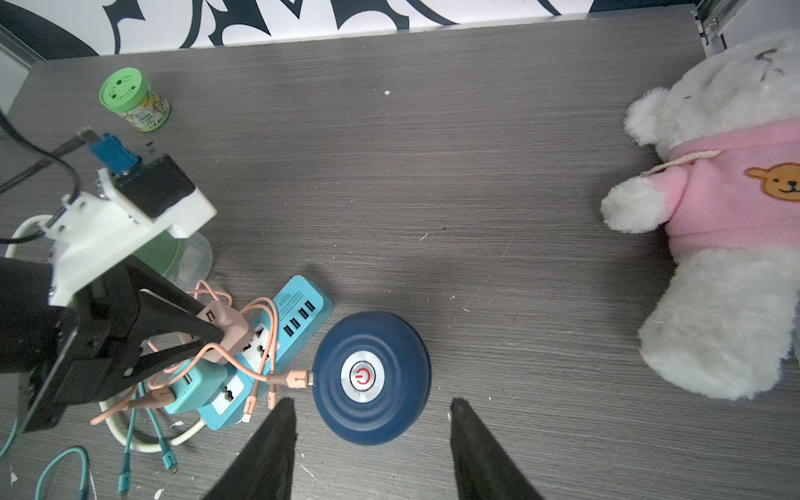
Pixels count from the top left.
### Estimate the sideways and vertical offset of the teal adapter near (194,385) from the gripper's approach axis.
The in-plane displacement from the gripper axis to the teal adapter near (194,385) amounts to 0.161 m left and 0.110 m down.

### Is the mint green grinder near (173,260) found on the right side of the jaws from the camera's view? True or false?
False

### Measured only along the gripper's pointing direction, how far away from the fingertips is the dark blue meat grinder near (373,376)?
Something like 0.065 m.

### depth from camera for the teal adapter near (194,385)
About 0.235 m from the camera.

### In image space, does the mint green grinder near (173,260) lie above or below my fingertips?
In the image, the mint green grinder near (173,260) is above the fingertips.

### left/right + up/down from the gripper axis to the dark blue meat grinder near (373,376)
The gripper should go 0.009 m left and 0.059 m down.

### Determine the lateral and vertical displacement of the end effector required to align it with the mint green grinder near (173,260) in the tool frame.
The in-plane displacement from the gripper axis to the mint green grinder near (173,260) amounts to 0.223 m left and 0.049 m down.

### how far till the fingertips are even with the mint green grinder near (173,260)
0.193 m ahead.

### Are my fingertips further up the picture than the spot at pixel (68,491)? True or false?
True.

